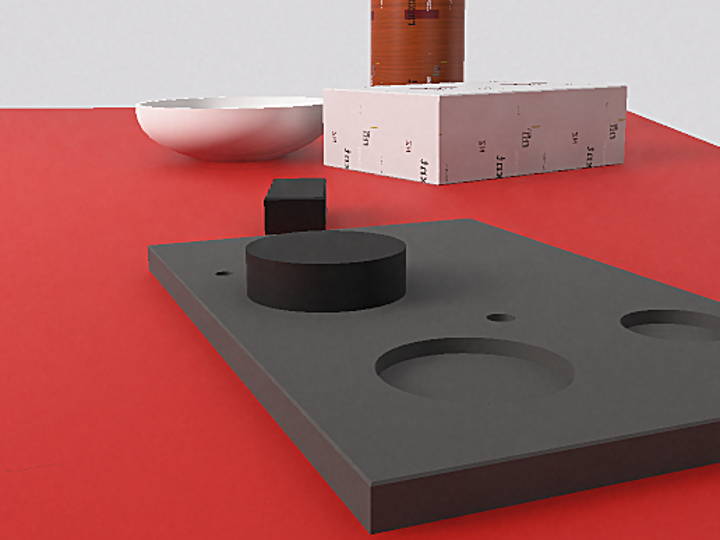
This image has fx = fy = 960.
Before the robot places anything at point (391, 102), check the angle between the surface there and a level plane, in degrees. approx. 90°
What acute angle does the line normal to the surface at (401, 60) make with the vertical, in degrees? approx. 90°
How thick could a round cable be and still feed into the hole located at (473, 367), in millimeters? approx. 42 millimetres
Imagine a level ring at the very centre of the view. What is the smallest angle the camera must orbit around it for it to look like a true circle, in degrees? approx. 77°
